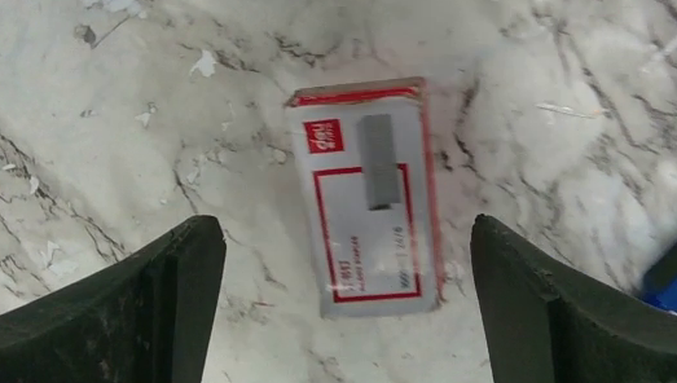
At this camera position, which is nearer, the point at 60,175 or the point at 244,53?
the point at 244,53

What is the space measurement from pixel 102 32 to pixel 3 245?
9.1 centimetres

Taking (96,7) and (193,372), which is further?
(96,7)

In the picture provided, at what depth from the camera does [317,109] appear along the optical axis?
151mm

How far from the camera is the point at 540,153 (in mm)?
163

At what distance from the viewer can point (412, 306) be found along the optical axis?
173 mm

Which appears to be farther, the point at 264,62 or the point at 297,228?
the point at 297,228

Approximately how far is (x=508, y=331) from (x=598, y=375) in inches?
1.67

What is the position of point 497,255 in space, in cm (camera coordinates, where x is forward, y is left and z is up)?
(11.6, -3.3, -1.3)

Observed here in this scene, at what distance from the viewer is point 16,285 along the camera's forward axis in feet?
0.70

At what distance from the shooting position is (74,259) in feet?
0.67

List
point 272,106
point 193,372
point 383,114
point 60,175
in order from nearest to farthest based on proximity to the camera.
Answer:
point 193,372 < point 383,114 < point 272,106 < point 60,175

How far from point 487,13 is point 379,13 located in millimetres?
30

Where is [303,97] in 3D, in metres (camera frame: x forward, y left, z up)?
(0.155, 0.010, 0.026)

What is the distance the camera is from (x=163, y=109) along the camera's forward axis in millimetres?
175

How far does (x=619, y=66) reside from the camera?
0.15 metres

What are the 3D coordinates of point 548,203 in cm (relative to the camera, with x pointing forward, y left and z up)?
(16.9, -6.4, -0.4)

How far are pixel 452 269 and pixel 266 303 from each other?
0.07 meters

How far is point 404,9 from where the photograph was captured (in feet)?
0.50

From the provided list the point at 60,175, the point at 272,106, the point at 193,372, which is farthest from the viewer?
the point at 60,175

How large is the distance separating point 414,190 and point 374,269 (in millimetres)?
29

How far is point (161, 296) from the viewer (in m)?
0.11

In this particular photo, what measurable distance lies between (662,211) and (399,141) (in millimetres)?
84
